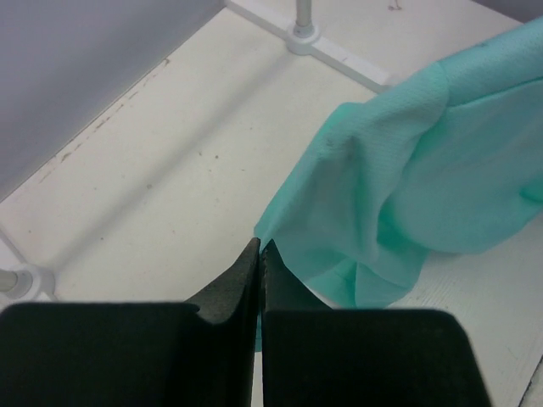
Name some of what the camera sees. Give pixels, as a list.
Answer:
- cloth [400,177]

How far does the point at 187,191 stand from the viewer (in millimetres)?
487

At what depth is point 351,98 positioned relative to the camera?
53.6cm

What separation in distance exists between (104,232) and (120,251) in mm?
39

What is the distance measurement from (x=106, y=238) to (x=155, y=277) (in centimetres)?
9.6

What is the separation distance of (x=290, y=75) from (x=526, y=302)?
472 mm

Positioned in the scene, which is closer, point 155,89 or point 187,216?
point 187,216

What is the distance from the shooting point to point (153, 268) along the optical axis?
1.465 ft

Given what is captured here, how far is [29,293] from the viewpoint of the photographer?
1.352ft

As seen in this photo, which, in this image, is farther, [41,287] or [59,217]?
[59,217]

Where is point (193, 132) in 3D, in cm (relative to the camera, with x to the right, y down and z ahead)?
(-13.3, -11.7, 52.4)

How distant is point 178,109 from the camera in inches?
21.30

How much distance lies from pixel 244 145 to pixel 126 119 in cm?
20.3

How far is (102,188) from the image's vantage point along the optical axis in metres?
0.49

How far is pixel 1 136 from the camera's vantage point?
0.47 meters

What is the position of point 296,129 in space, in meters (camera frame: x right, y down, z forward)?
(0.031, -0.120, 0.518)

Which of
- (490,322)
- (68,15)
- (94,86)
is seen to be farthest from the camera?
(94,86)

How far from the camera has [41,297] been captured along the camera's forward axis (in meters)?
0.42
